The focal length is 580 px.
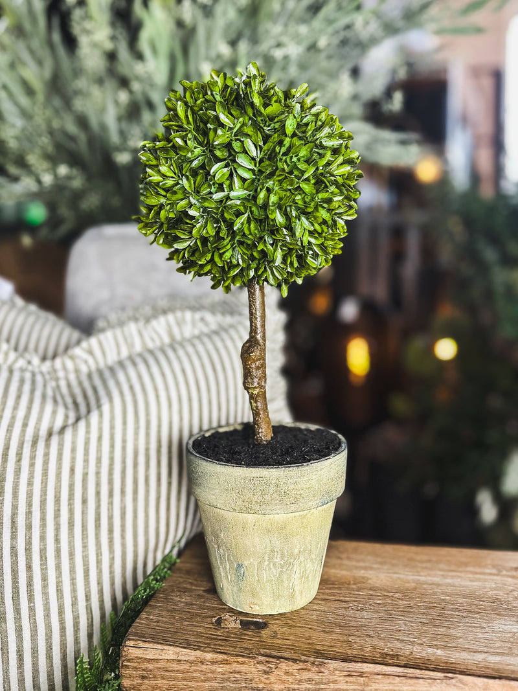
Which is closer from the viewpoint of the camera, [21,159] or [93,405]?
[93,405]

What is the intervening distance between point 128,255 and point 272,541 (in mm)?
732

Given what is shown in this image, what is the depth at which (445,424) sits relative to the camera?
2.08m

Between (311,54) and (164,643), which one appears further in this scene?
(311,54)

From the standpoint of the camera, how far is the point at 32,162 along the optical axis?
1443 mm

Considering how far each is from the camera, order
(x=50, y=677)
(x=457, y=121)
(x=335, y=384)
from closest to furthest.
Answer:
(x=50, y=677) < (x=335, y=384) < (x=457, y=121)

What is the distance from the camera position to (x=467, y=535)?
7.54ft

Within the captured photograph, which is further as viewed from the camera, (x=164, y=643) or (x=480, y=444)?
(x=480, y=444)

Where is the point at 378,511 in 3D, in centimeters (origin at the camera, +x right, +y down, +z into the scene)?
(52, 73, 253)

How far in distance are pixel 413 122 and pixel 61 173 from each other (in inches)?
116

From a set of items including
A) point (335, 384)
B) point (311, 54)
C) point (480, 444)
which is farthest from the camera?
point (335, 384)

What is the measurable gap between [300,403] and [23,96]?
2.01 meters

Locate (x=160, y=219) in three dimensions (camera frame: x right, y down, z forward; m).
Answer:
(-0.10, -0.13, 0.59)

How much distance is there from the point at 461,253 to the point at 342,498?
1162 mm

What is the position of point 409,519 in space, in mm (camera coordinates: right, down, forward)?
(635, 735, 2447)

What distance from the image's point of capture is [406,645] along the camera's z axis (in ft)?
1.83

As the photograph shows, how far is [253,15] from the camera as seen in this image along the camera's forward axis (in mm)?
1390

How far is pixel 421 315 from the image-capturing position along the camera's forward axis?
13.0 ft

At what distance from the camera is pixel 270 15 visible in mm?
1371

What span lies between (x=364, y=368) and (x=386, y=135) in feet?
5.01

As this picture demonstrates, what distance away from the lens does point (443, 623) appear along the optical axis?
598 mm

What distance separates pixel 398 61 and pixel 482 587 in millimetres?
1374

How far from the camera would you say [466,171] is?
9.07ft
